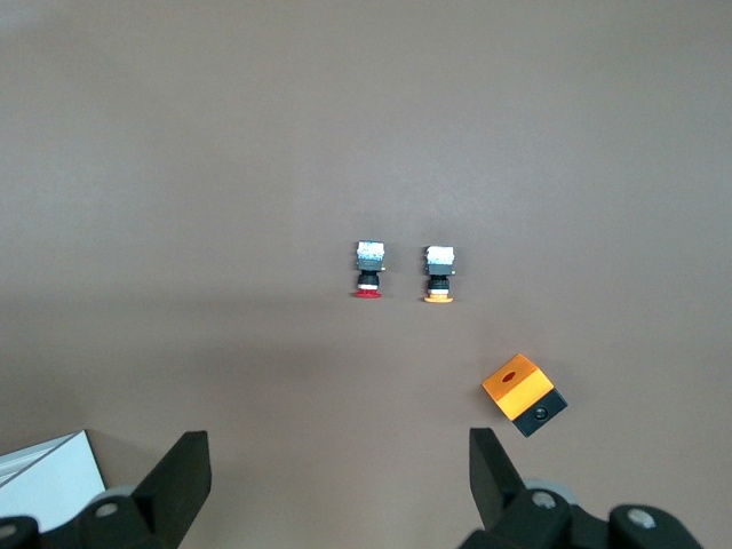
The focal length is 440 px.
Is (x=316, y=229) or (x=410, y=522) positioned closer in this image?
(x=316, y=229)

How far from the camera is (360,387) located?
64.6 cm

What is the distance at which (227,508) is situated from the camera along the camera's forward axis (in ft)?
2.176

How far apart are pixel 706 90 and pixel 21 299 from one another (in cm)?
100.6

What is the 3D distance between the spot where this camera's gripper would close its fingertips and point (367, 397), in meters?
0.498

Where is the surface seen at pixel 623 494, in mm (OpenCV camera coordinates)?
(388, 332, 665)

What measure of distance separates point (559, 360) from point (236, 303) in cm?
47.5

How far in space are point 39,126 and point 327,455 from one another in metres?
0.618

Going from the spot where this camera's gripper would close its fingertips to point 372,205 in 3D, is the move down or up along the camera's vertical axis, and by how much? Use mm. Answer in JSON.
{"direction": "up", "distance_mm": 159}

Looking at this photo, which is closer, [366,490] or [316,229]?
[316,229]

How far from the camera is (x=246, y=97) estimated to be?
0.602 meters

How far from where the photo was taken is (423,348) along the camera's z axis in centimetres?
64.1

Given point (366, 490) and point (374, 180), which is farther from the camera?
point (366, 490)

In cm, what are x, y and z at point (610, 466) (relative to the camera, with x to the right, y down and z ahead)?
(36.4, 28.6, 66.0)

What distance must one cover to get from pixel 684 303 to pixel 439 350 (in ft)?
1.182

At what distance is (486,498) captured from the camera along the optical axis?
0.136 meters

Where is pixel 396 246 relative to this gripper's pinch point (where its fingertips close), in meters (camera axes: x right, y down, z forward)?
(0.050, -0.102, 0.461)

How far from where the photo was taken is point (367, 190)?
2.025 ft

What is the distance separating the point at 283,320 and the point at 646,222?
536 millimetres

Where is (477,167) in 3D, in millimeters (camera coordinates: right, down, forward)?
(151, -151, 614)

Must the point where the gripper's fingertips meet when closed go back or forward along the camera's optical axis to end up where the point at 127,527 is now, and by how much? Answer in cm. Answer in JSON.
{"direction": "back", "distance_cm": 6.6}

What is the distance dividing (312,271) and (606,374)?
0.454m

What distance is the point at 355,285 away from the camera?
24.82 inches

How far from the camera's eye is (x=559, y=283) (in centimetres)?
63.1

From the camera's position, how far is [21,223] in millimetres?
618
